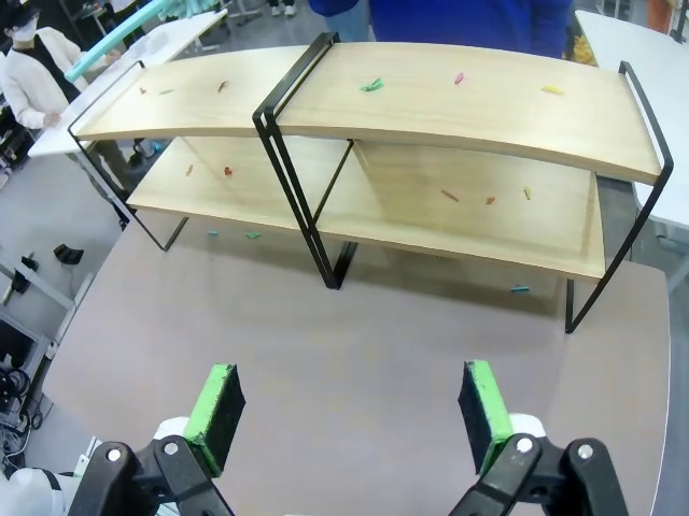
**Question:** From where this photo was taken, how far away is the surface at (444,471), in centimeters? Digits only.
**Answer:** 47.3

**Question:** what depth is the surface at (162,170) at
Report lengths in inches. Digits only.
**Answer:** 27.6

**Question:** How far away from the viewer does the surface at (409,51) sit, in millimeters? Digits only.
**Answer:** 425

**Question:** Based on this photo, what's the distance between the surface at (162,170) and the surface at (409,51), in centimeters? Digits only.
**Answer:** 52.9

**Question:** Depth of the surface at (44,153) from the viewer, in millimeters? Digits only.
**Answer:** 1318

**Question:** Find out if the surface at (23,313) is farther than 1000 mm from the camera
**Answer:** yes

